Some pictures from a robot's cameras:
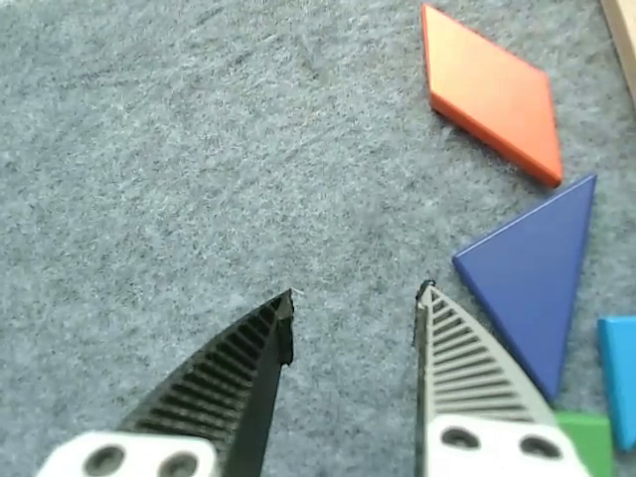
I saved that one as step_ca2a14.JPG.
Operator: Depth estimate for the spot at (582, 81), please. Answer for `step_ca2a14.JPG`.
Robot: 14.3 cm.
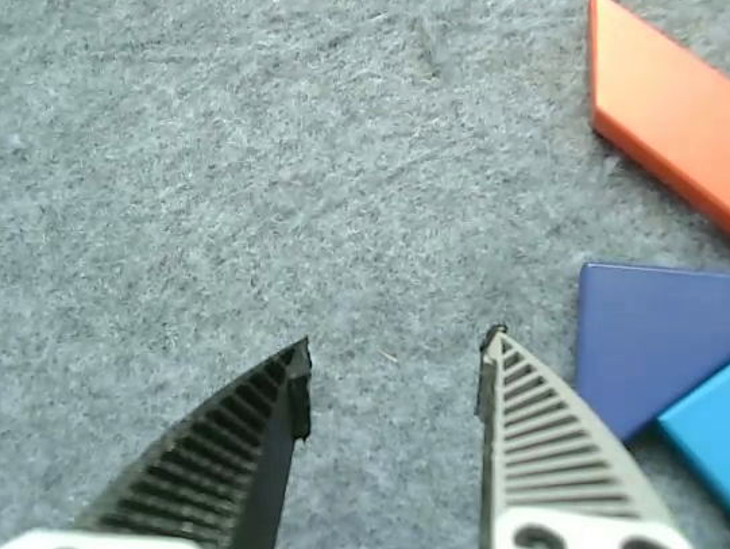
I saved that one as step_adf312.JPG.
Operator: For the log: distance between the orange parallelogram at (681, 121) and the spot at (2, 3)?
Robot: 22.6 cm.
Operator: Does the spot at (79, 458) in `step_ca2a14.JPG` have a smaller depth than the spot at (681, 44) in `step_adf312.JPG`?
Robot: Yes.
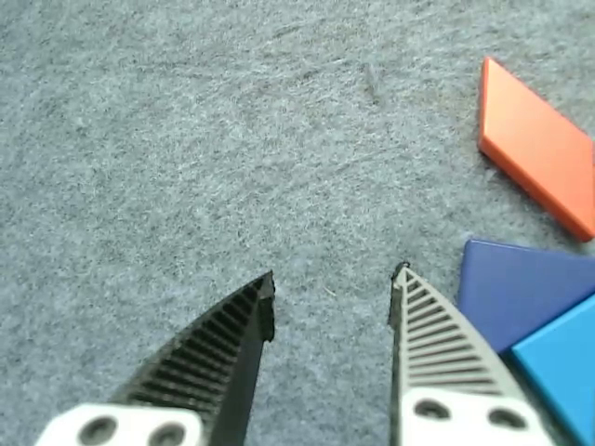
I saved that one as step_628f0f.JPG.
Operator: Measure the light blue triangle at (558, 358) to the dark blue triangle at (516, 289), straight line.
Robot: 2.3 cm.
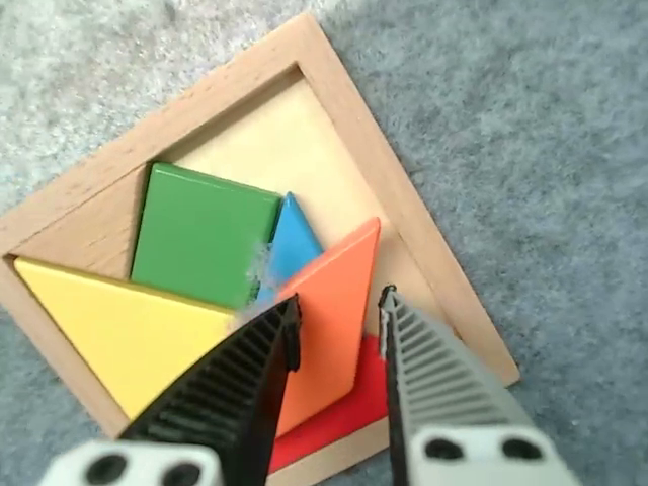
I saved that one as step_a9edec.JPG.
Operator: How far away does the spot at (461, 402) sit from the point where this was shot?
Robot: 8.6 cm.
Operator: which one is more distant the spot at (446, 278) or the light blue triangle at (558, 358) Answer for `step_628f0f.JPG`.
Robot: The spot at (446, 278).
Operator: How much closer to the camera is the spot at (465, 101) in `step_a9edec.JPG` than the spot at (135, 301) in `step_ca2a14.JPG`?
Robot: 3.9 cm.
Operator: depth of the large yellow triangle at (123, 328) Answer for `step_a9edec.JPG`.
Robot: 13.6 cm.
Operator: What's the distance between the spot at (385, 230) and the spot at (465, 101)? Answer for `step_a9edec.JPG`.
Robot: 4.2 cm.
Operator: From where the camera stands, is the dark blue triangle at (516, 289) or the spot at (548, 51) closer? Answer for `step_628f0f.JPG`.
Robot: The dark blue triangle at (516, 289).
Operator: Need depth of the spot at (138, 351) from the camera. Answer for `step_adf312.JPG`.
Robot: 17.1 cm.
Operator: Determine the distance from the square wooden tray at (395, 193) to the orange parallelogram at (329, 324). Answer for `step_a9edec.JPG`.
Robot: 4.0 cm.
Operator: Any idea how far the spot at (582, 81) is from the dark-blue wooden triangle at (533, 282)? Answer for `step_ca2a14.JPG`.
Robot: 6.9 cm.
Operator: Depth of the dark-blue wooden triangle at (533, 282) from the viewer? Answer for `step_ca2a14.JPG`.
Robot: 12.7 cm.
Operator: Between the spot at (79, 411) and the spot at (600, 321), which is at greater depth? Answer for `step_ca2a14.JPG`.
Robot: The spot at (79, 411).
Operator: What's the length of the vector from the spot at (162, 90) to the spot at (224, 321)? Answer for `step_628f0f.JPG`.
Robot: 13.4 cm.
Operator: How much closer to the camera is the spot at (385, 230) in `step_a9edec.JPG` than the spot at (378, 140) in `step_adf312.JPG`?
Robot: 3.5 cm.
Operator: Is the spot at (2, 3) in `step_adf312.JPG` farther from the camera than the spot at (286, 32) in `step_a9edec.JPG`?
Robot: Yes.
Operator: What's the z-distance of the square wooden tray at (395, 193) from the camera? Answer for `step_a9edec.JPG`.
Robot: 12.5 cm.
